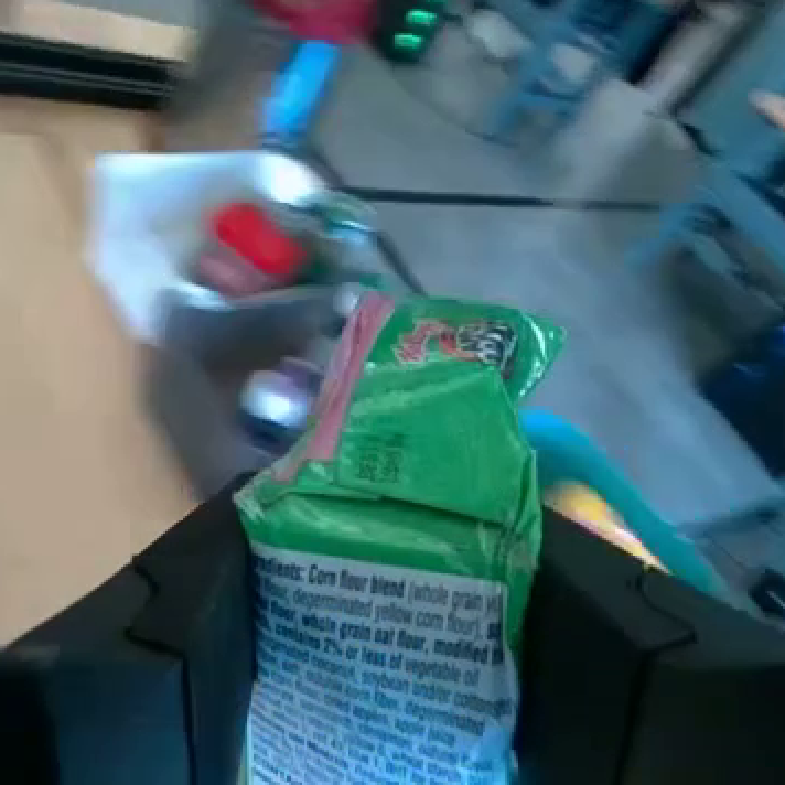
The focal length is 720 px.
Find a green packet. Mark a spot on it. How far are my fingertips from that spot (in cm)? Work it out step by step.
Where the fingertips would meet: at (372, 505), depth ≈ 10.9 cm
Green packet: at (391, 512), depth ≈ 8.5 cm
Forward = object depth - fingertip depth = 8.5 - 10.9 = -2.4 cm
Right of the fingertips ≈ 0.0 cm
Down from the fingertips ≈ -0.3 cm
Total distance = sqrt(forward^2 + right^2 + down^2) = sqrt((-2.4)^2 + 0.0^2 + (-0.3)^2) = 2.4 cm
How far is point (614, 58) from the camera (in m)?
3.369
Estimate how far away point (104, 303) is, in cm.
54.3
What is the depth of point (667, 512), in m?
2.131
